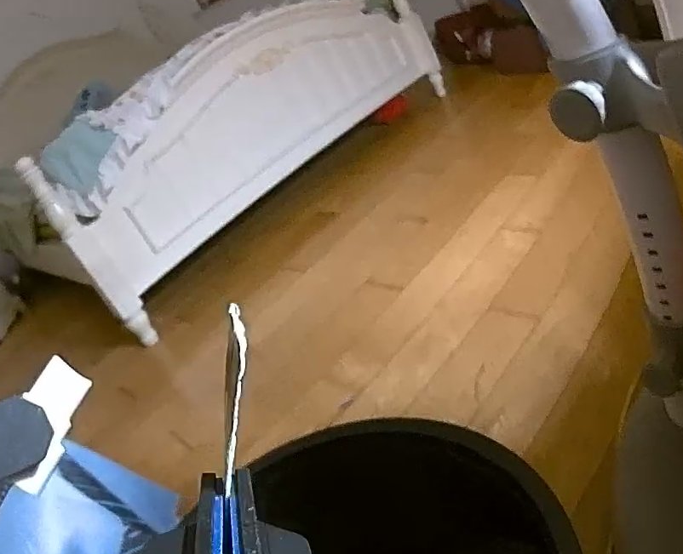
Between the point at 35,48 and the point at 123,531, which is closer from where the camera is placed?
the point at 123,531

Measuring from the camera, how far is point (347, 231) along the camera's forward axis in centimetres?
166.2

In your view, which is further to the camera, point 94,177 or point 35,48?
point 35,48

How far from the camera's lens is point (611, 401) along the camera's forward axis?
78.2 centimetres

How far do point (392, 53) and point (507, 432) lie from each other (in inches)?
76.43

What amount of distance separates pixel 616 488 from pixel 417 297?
2.313ft

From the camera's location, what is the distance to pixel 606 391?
802 mm

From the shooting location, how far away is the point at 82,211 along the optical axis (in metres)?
1.368

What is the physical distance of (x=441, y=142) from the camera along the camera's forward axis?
1976 millimetres

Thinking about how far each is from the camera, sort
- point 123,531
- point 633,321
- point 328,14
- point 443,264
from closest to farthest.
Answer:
point 123,531 < point 633,321 < point 443,264 < point 328,14

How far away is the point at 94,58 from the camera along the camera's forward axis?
3192mm

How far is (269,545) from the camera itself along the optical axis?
8.9 centimetres

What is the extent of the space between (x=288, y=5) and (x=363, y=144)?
712 mm

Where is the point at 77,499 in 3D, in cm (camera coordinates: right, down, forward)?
(-14.5, 12.4, 24.9)

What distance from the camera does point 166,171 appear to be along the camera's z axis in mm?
1566

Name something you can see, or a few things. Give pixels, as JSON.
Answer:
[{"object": "thin printed card", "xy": [234, 385]}]

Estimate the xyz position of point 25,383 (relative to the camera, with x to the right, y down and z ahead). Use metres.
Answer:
(-1.231, 0.394, 1.766)

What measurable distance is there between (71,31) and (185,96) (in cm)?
233.4
